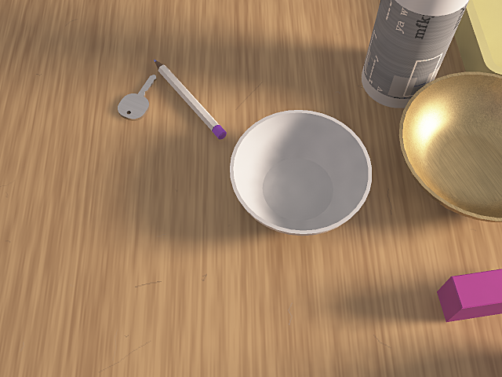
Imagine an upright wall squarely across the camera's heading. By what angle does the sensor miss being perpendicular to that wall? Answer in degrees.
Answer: 28
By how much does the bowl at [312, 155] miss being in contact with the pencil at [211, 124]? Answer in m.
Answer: 0.037
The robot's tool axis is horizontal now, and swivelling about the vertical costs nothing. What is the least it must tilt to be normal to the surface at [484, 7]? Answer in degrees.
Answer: 90
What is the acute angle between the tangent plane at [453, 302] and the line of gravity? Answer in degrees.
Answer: 0
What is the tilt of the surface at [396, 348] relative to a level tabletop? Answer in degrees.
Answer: 0
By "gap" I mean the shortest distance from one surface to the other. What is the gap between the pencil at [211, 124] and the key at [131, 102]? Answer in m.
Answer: 0.005
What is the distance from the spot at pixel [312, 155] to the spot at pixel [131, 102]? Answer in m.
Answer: 0.182
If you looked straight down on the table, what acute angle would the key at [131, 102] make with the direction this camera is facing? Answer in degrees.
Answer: 26
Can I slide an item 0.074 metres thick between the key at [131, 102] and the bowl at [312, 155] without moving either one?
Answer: Yes.
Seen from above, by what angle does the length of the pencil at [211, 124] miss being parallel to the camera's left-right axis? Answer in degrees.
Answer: 52
